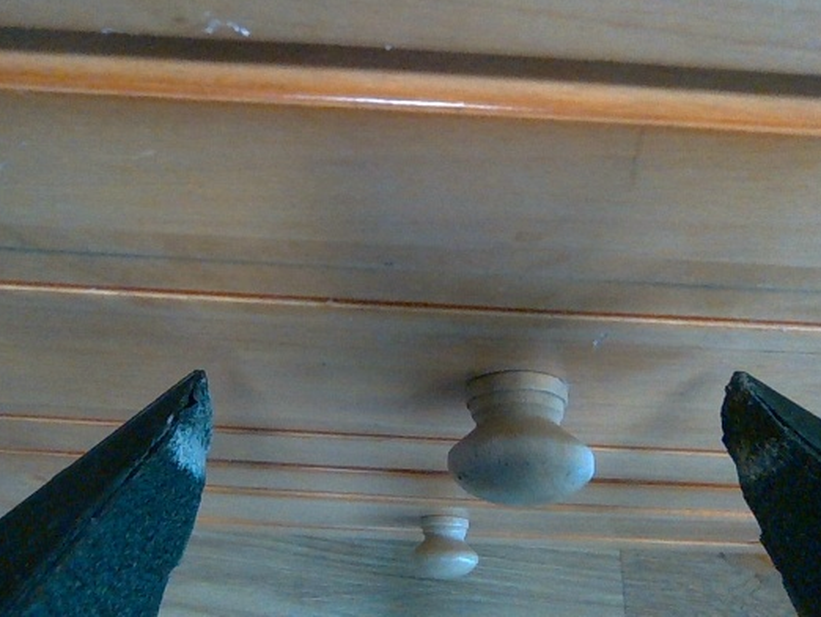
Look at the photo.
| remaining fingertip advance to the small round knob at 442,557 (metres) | 0.069 |
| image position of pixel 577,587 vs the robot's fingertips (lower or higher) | lower |
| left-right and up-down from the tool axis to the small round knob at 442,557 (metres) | right 0.007; down 0.149 |
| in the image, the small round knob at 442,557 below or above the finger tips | below |
